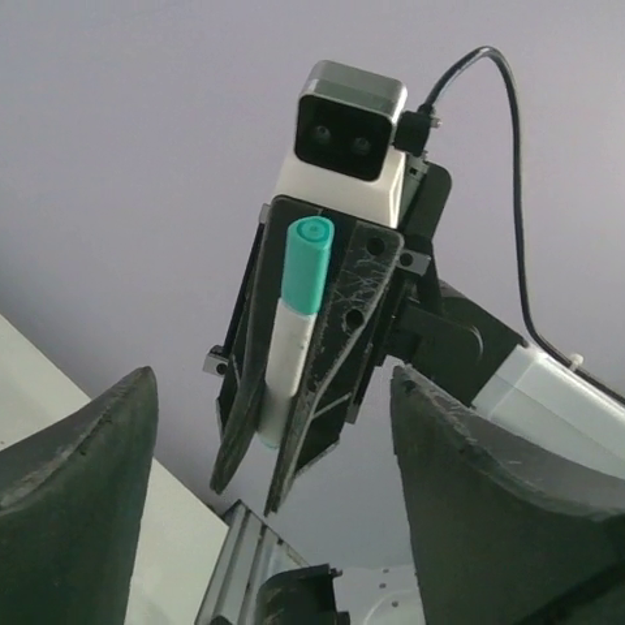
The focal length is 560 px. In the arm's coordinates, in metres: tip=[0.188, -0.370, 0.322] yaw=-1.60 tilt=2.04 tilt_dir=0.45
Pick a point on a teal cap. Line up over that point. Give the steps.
Teal cap: at (310, 240)
Where the gripper would land: below the image
Gap right in the image: about -0.016 m
Gap up in the image: about 0.010 m
Image right, in the arm's axes = (cos(yaw), sin(yaw)) = (cos(-1.60), sin(-1.60)) = (-0.029, -1.000)
Image up, in the arm's axes = (-sin(yaw), cos(yaw)) = (1.000, -0.029)
Move = gap right * image right + gap up * image up = -0.016 * (-0.029, -1.000) + 0.010 * (1.000, -0.029) = (0.010, 0.016) m
Target = tip + move = (0.188, -0.370) + (0.010, 0.016) = (0.198, -0.354) m
Length of the move = sqrt(0.010^2 + 0.016^2) = 0.019 m
Lined up to begin with (within 0.02 m)? 0.019 < 0.02, so yes
